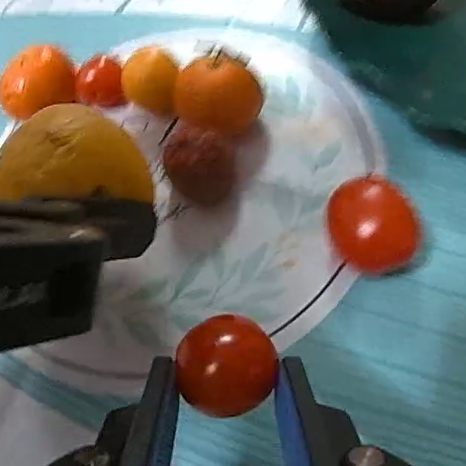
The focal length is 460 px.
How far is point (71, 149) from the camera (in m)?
0.124
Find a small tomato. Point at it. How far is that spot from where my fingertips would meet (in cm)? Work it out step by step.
Where the fingertips would meet: at (229, 376), depth ~ 12.9 cm
Small tomato: at (226, 363), depth ~ 11.2 cm
Ahead = object depth - fingertip depth = 11.2 - 12.9 = -1.7 cm
Right of the fingertips ~ -0.1 cm
Down from the fingertips ~ -0.8 cm
Distance = sqrt(ahead**2 + right**2 + down**2) = sqrt((-1.7)**2 + (-0.1)**2 + (-0.8)**2) = 1.9 cm
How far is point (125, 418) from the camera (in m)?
0.090
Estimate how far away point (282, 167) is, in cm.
19.3
